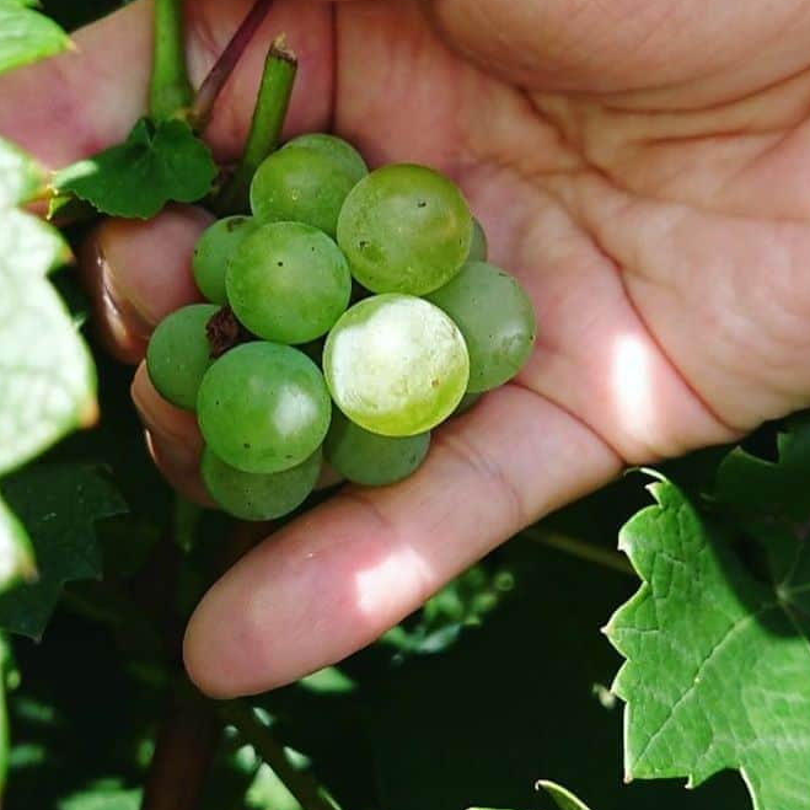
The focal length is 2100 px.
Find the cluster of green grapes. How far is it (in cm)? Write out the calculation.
Position in the image: (325, 342)
Edges: (203, 479), (460, 193)
Size in the image = sqrt((460 - 203)^2 + (479 - 193)^2) = 385 px
Physical size: about 4.7 cm
Depth = focal length * physical size / size in the image = 2100 * 4.7 / 385 = 25.6 cm
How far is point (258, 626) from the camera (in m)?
0.263
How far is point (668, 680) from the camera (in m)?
0.264
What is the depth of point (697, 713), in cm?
26.5
